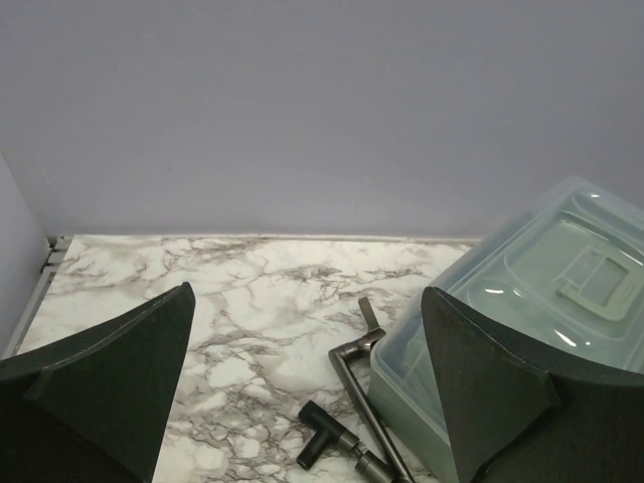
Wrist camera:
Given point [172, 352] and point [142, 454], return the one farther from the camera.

point [172, 352]

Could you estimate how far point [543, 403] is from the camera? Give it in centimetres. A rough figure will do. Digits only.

7

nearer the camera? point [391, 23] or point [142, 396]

point [142, 396]

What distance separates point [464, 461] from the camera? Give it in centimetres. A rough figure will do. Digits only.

11

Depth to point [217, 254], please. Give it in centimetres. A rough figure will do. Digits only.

65

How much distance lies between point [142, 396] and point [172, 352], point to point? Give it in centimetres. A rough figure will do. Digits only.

2

